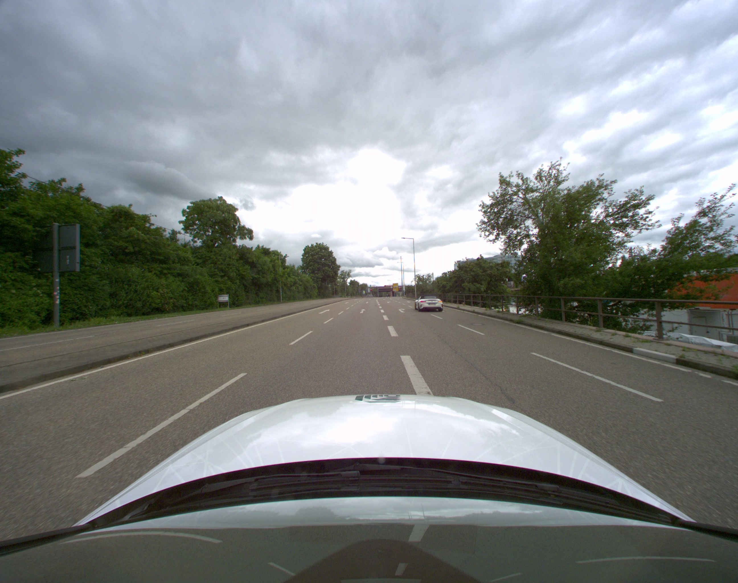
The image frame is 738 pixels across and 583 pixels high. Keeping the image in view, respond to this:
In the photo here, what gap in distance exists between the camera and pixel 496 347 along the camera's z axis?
7.43m

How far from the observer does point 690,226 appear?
9.87 meters

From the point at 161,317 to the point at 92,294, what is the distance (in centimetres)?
415

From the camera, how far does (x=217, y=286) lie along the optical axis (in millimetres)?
28715

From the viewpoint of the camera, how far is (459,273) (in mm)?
30290

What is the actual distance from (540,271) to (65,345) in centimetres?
1777

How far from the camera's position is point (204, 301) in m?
26.1

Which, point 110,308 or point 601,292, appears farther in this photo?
point 110,308

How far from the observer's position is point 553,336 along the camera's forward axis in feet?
29.9

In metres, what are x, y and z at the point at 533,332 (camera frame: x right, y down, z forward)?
(5.79, 1.51, 10.07)

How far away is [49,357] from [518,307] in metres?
17.9

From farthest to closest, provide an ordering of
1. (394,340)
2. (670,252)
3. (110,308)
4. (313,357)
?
(110,308), (670,252), (394,340), (313,357)

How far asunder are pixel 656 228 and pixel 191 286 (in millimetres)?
31821

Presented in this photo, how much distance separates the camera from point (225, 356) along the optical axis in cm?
690

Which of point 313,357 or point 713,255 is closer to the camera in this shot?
point 313,357

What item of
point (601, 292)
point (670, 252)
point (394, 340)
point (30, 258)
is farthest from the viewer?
point (30, 258)

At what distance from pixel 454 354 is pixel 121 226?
25.2 m

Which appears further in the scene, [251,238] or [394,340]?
[251,238]

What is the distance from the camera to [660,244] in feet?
31.5

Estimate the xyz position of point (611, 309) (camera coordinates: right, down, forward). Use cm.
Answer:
(1066, 85, 1239)

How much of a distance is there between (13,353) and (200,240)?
961 inches

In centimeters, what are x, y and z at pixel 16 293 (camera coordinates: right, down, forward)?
(-1631, 15, 1261)

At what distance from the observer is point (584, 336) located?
8.34m
